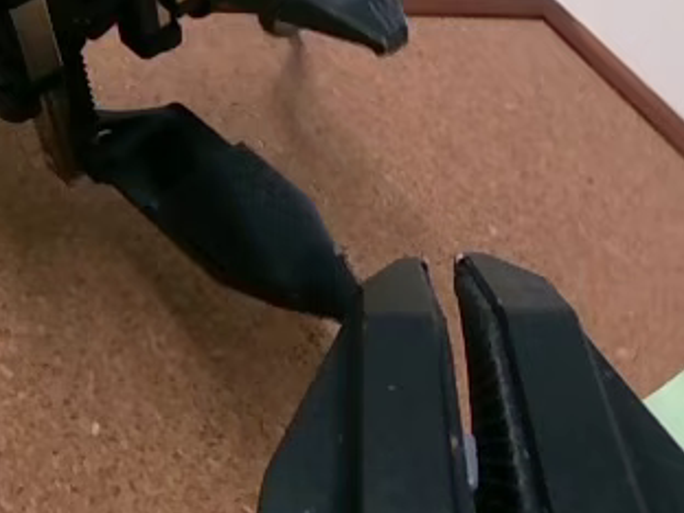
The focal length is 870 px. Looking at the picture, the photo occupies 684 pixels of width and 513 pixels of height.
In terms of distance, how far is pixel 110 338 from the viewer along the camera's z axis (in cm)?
19.5

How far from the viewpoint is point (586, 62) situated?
361mm

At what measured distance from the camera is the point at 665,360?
0.236 m

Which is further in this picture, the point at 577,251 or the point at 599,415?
the point at 577,251

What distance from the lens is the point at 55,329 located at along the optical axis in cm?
19.3

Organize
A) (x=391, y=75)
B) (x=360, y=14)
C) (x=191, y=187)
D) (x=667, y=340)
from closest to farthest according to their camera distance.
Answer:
(x=360, y=14) < (x=191, y=187) < (x=667, y=340) < (x=391, y=75)

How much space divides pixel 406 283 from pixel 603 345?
0.162 meters

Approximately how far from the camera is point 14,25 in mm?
168

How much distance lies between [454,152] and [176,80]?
0.309 ft

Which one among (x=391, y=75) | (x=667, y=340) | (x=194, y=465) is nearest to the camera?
(x=194, y=465)

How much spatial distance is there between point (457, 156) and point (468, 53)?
0.244 feet

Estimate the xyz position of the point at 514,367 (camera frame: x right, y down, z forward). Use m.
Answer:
(0.015, 0.009, 0.074)

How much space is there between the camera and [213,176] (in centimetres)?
20.0

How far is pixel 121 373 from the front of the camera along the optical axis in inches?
7.44

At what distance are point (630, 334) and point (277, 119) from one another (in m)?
0.125

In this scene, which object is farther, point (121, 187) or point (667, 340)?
point (667, 340)

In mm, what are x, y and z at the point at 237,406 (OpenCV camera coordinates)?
(-23, 33, 191)

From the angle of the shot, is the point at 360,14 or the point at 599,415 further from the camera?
the point at 360,14

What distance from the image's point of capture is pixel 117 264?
0.212 m

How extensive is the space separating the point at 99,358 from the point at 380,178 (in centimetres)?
10.9

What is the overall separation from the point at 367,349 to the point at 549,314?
0.017 metres

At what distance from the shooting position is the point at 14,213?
216mm

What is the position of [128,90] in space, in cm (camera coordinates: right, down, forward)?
(-6.6, -5.1, 26.5)
